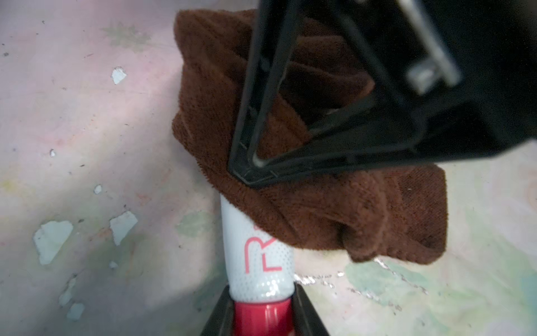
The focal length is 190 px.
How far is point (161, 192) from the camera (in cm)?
10.7
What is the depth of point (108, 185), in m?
0.106
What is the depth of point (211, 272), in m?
0.097
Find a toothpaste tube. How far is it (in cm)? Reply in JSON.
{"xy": [260, 261], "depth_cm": 7.5}
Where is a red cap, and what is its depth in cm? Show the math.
Location: (260, 319)
Opposite edges: (234, 320), (292, 316)
Span in pixels = √((292 - 234)² + (320 - 316)²) = 58 px
Physical span ≈ 2.1 cm
Depth = focal length × physical span / span in pixels = 190 × 2.1 / 58 = 6.9 cm
